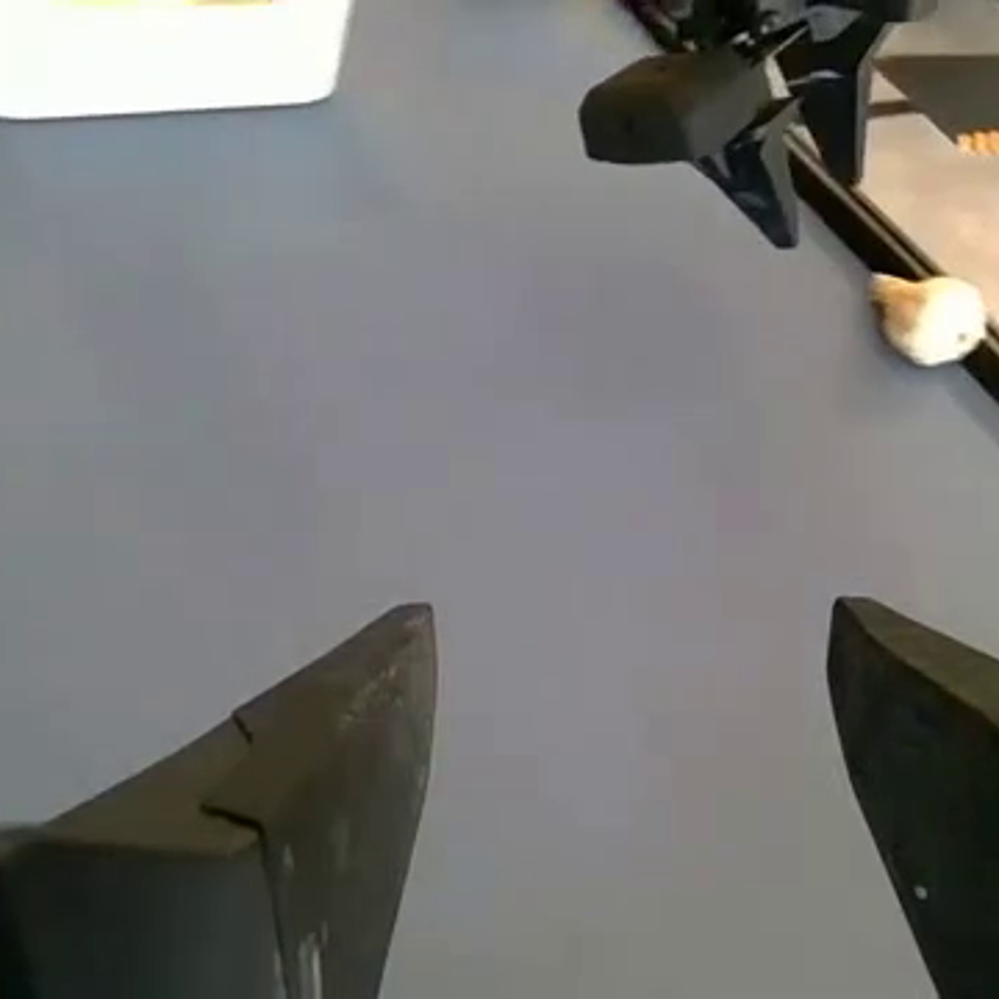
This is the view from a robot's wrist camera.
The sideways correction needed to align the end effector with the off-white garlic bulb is 18cm to the right.
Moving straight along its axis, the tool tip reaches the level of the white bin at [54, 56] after 35cm.
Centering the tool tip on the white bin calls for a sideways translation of 23cm to the left.
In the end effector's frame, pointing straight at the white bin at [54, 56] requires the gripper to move up.
